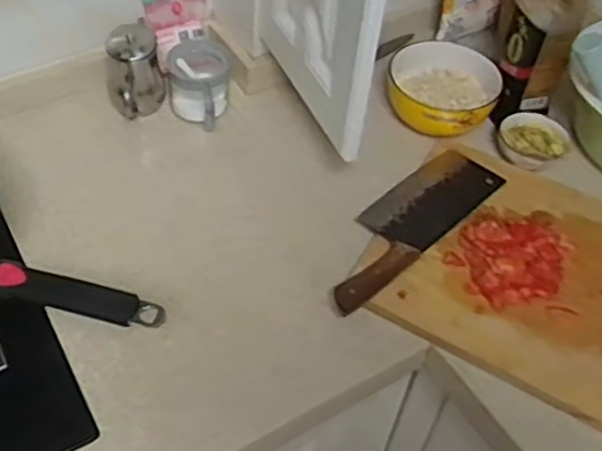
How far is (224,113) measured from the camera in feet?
3.490

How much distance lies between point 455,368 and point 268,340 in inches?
8.05

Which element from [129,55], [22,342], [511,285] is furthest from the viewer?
[129,55]

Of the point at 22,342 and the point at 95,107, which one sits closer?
the point at 22,342

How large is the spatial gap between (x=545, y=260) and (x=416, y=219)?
0.154 metres

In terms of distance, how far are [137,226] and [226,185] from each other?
0.134 meters

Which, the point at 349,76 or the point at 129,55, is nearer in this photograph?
the point at 349,76

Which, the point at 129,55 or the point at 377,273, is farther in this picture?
the point at 129,55

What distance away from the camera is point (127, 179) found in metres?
0.985

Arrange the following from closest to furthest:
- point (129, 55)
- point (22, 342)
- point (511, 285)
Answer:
1. point (22, 342)
2. point (511, 285)
3. point (129, 55)

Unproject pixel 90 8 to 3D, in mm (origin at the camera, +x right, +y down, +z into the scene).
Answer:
(-300, -309, 1007)

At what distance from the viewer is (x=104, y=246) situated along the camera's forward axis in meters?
0.890

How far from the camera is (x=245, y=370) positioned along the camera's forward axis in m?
0.819

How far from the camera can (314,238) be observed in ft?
3.057

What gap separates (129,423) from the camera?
0.757 meters

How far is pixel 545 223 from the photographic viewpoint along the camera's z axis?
3.055 feet

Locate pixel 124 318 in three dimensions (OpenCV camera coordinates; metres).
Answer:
(-0.148, 0.078, 0.613)

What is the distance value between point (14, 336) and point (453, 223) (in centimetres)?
54.4

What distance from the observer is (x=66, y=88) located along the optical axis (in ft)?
3.414

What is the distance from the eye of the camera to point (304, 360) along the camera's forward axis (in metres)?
0.837

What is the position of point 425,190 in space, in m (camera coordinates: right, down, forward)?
(0.160, -0.047, 0.987)

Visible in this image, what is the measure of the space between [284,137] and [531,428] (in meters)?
0.484

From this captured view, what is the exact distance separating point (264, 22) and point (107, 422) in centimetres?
56.0
